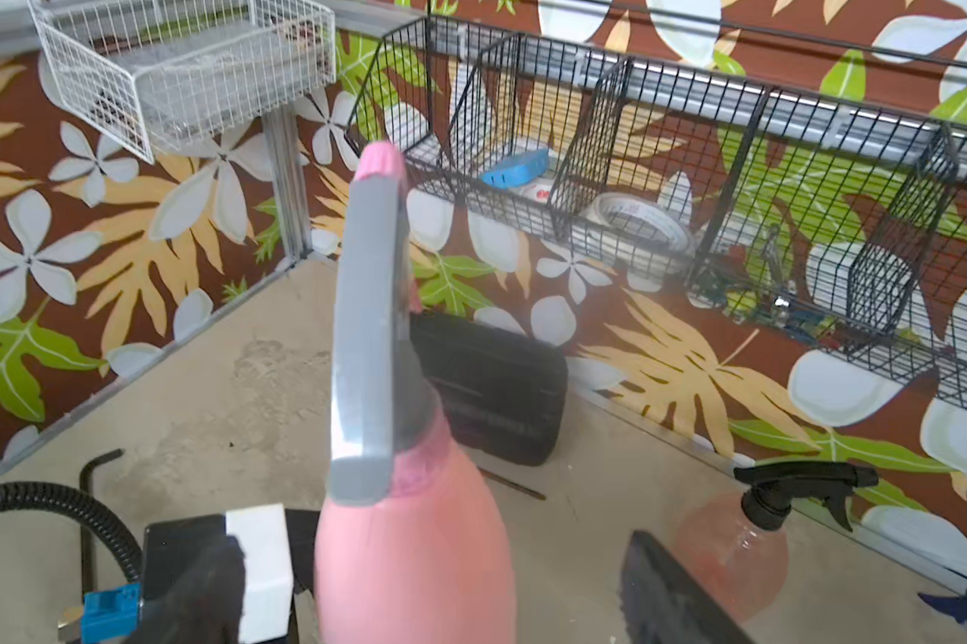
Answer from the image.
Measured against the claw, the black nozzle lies right.
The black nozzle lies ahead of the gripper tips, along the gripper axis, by 23.1cm.
